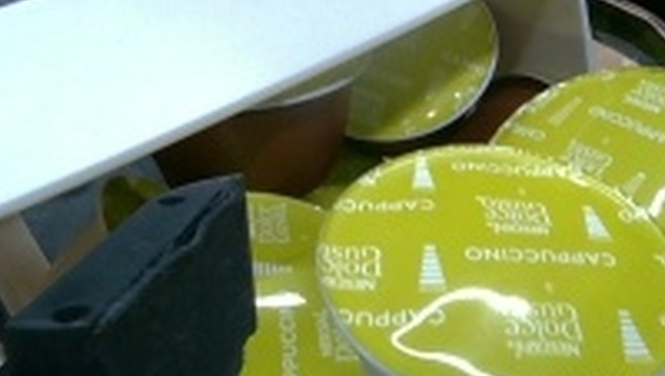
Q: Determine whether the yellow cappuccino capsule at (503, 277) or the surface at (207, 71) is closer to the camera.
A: The yellow cappuccino capsule at (503, 277)
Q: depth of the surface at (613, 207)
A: ~4.2 inches
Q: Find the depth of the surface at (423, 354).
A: ~3.4 inches
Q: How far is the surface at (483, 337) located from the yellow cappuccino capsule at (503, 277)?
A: ~0.4 inches
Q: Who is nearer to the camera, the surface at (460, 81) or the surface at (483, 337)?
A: The surface at (483, 337)
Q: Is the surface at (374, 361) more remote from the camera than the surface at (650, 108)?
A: No
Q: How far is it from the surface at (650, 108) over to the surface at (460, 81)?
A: ~2.0 inches
